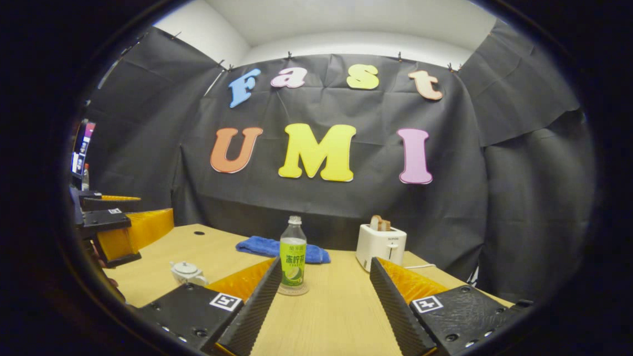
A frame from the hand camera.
So which is further, the spot at x=192, y=261 or the spot at x=352, y=166?
The more distant is the spot at x=352, y=166.
If I'm looking through this camera, how far away is the spot at x=354, y=297?
Roughly 0.322 m.
For the log: distance between the spot at x=352, y=166 and the spot at x=391, y=175?
The distance is about 0.177 m.
